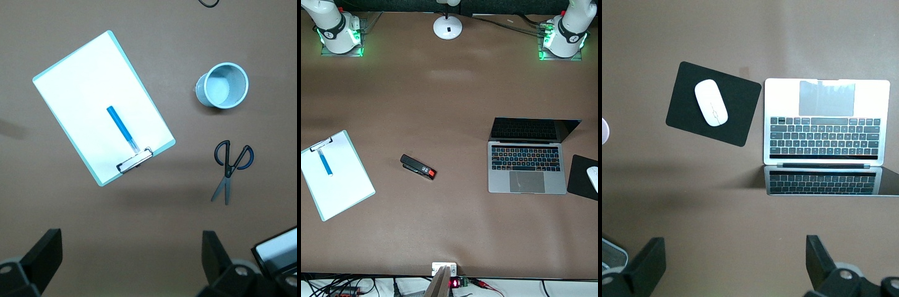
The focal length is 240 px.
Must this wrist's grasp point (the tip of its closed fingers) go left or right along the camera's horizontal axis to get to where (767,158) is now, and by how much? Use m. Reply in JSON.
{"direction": "right", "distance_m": 0.052}

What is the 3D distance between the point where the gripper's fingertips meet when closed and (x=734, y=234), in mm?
496

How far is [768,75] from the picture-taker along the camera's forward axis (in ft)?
1.912

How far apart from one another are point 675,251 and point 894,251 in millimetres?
585

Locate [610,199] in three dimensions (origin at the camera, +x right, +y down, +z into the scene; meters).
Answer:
(-0.368, 0.134, 0.625)

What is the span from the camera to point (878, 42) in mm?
569

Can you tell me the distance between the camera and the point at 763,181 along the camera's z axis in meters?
0.615

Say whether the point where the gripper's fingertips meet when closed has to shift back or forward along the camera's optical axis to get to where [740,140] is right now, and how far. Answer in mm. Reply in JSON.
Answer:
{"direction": "forward", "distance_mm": 439}

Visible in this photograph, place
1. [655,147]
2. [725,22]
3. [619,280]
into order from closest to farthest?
[619,280] → [725,22] → [655,147]

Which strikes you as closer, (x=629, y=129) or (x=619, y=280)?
(x=619, y=280)

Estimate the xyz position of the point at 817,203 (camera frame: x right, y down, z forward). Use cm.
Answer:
(17.4, 14.2, 61.8)

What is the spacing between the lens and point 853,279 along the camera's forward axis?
99 mm

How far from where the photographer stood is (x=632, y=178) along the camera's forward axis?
2.028ft

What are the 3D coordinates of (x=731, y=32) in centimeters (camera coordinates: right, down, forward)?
(-4.5, -27.7, 57.2)

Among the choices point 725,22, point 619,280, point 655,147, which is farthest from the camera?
point 655,147

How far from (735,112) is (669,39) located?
23.4 cm

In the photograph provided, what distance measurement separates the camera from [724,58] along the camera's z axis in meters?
0.579

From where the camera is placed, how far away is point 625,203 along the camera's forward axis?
24.64 inches

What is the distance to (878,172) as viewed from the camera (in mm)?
541

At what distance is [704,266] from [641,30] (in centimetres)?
62.1

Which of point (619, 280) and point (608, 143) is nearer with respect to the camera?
point (619, 280)

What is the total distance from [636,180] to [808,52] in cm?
53.7

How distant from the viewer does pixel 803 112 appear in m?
0.586

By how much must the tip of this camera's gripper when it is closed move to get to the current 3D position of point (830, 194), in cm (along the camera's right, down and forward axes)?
(14.4, 1.3, 23.6)

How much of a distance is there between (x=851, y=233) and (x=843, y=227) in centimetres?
2.7

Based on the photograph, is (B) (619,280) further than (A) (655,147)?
No

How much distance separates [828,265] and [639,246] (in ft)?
2.158
